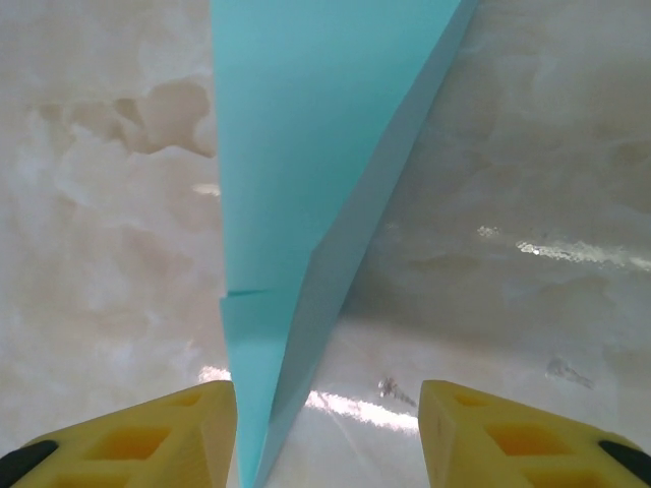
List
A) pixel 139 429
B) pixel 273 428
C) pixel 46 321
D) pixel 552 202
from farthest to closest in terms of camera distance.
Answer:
pixel 46 321
pixel 273 428
pixel 552 202
pixel 139 429

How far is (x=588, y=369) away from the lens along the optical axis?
0.12 metres

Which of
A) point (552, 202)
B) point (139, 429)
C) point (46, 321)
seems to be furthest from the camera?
point (46, 321)

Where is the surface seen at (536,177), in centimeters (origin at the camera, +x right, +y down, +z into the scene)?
(6.3, -2.1, 12.0)

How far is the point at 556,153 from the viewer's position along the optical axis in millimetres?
118

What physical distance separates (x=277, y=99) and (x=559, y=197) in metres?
0.10

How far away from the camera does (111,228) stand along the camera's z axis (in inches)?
6.16

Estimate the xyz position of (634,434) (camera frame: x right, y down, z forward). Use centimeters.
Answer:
(9.3, 5.7, 12.0)

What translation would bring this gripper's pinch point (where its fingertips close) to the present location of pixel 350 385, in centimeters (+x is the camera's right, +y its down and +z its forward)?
(0.8, 1.3, 4.6)

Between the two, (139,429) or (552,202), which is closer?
(139,429)

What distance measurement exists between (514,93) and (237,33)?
0.09 m

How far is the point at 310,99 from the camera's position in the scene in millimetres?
134

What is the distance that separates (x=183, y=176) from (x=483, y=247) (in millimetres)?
107

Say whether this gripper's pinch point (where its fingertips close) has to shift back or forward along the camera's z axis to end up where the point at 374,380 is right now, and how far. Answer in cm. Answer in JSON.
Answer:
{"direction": "forward", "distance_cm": 4.4}

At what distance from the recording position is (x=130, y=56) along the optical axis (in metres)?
0.15

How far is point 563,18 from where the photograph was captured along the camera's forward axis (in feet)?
0.37

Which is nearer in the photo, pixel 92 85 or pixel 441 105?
pixel 441 105

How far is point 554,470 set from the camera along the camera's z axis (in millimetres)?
57

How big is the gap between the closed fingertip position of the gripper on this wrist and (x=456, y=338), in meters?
0.06

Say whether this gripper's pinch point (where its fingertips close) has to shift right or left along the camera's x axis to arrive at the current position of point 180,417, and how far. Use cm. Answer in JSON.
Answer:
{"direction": "left", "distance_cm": 2.7}

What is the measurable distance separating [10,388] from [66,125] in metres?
0.12

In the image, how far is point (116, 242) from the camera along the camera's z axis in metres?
0.16

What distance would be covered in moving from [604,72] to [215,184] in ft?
0.42

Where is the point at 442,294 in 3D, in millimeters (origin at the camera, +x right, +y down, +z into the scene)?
(38, 15, 129)

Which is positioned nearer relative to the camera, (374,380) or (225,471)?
(225,471)

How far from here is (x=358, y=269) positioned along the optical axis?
0.442 feet
